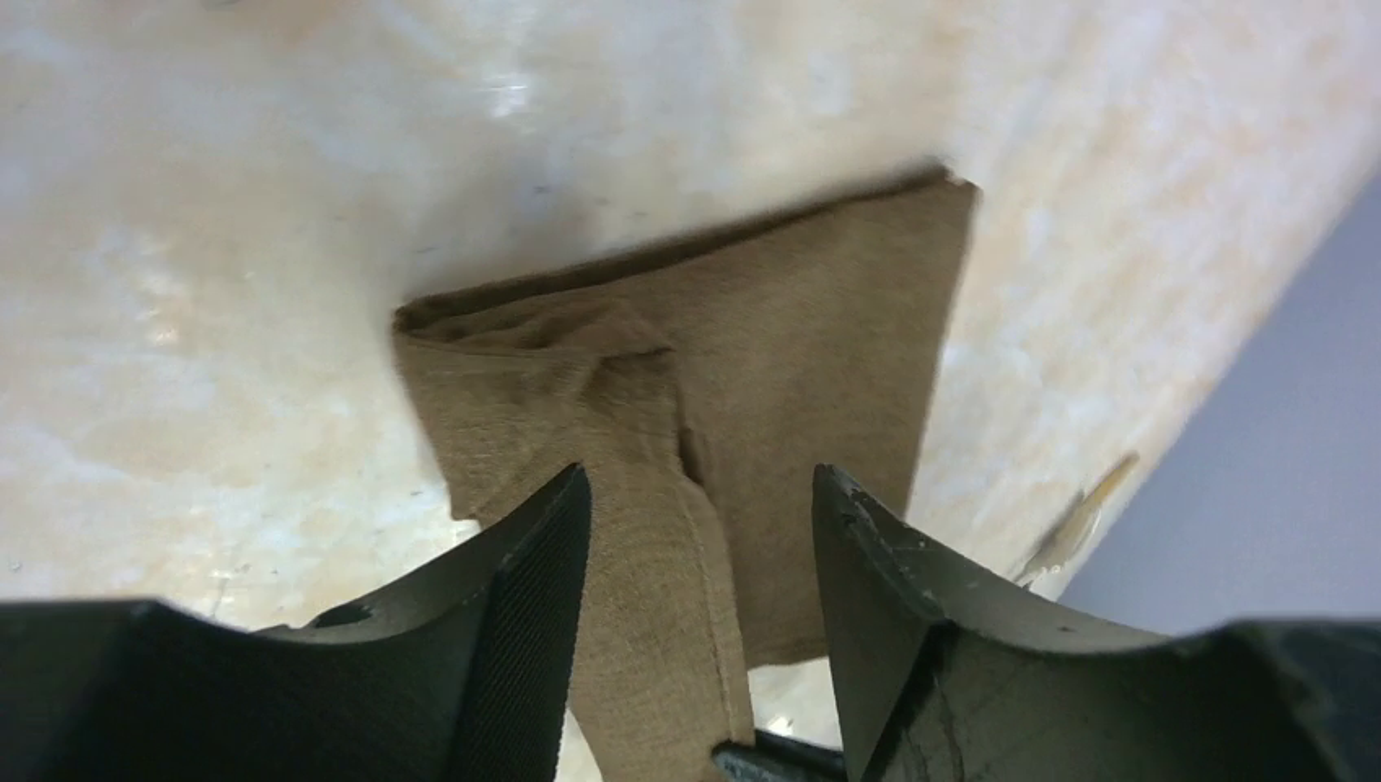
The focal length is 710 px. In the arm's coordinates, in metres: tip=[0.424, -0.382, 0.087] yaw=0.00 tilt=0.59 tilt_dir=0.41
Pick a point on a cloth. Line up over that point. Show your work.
Cloth: at (707, 365)
Going straight down, the gripper lands at: (619, 386)
Error right in the image ~ 0.036 m
Error up in the image ~ -0.016 m (measured in the arm's xy plane; from this camera angle, the point appears above the landing spot)
Image right, in the arm's axes = (cos(yaw), sin(yaw)) = (cos(0.00), sin(0.00)) = (1.000, 0.000)
Image up, in the arm's axes = (-sin(yaw), cos(yaw)) = (0.000, 1.000)
Move = error right * image right + error up * image up = 0.036 * (1.000, 0.000) + (-0.016) * (0.000, 1.000) = (0.036, -0.016) m
Goal = tip + move = (0.424, -0.382) + (0.036, -0.016) = (0.460, -0.398) m
Distance to move = sqrt(0.036**2 + (-0.016)**2) = 0.039 m
Lined up before the move (within 0.02 m)? 0.039 >= 0.02, so no
